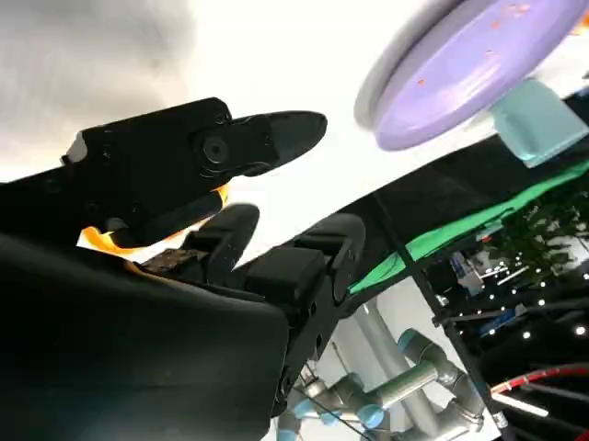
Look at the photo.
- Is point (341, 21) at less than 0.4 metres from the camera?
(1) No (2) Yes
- (2) Yes
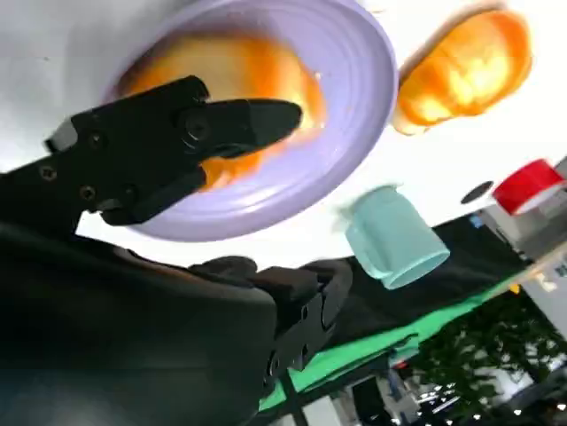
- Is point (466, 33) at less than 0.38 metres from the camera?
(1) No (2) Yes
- (2) Yes
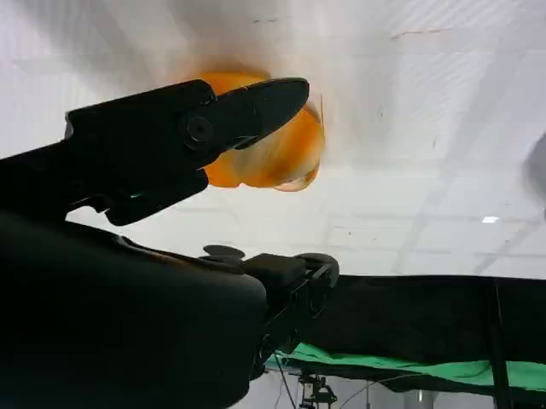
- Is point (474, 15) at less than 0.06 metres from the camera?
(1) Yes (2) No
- (2) No
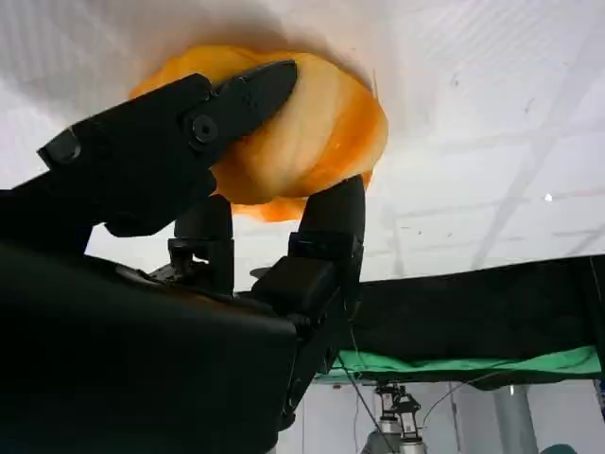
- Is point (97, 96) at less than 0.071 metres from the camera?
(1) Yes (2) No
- (2) No
